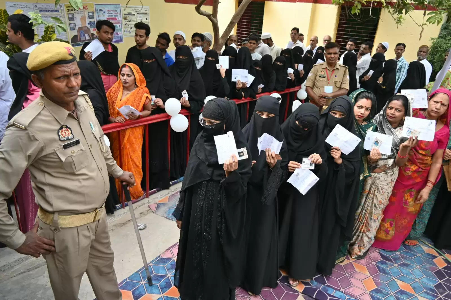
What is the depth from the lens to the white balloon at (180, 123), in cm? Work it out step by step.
Opposite edges: (169, 123), (188, 123)
Real span parallel to the image plane ≈ 24.8 cm
Apparent span = 188 - 169 = 19 px
Focal length ≈ 310 px
Depth = focal length × real span / apparent span = 310 × 24.8 / 19 = 404.6 cm
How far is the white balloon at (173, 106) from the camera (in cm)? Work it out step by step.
Opposite edges: (171, 97), (171, 116)
Real span parallel to the image plane ≈ 24.7 cm
Apparent span = 116 - 97 = 19 px
Depth = focal length × real span / apparent span = 310 × 24.7 / 19 = 403.0 cm
